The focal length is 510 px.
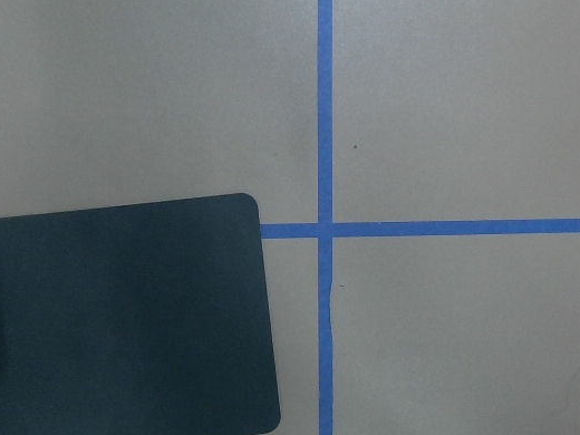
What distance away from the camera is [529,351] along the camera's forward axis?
361 millimetres

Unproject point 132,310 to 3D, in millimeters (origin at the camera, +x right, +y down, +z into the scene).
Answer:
(-105, 62, 350)

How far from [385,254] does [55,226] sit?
0.22 metres

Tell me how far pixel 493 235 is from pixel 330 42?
175mm

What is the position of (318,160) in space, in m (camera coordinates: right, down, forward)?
(0.019, -0.039, 0.350)

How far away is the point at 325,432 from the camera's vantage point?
359mm

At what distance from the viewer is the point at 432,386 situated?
1.180 ft

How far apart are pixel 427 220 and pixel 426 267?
3.3 cm

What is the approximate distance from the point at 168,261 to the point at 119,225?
40mm

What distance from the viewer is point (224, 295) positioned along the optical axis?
351 mm

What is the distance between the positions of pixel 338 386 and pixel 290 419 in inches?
1.58

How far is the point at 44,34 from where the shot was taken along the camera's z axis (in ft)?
1.12

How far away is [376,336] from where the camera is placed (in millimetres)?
357

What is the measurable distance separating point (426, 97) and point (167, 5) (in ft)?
0.61

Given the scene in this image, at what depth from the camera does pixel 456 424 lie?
36.2 cm

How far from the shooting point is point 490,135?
35.3 centimetres

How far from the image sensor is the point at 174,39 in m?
0.34

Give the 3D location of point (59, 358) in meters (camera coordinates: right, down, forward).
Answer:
(-0.153, 0.094, 0.350)
